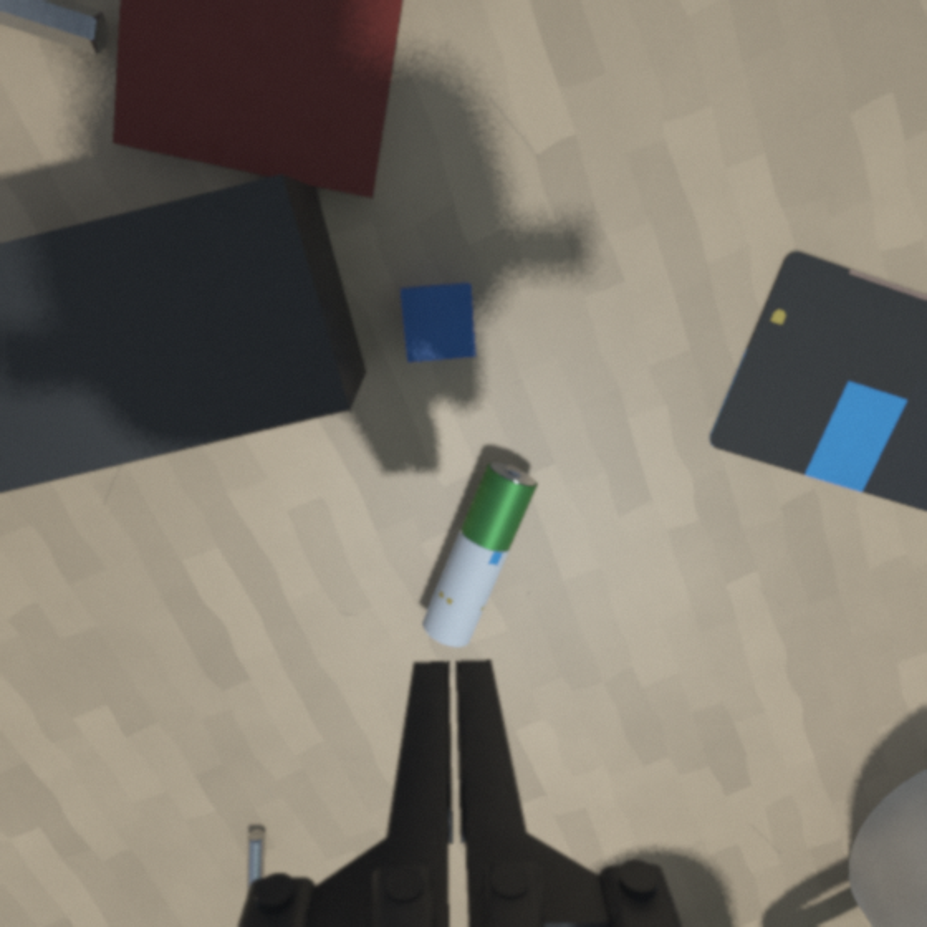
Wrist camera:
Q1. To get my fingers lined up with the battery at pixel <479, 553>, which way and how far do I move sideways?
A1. 8 millimetres to the right

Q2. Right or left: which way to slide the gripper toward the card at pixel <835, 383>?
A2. Right

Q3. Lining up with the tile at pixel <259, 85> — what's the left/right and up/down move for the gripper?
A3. 42 millimetres to the left / 114 millimetres up

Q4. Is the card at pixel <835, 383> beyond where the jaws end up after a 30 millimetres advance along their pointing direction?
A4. Yes

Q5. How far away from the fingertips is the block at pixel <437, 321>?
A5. 85 millimetres

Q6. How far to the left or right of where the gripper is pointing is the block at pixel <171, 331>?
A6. 54 millimetres to the left

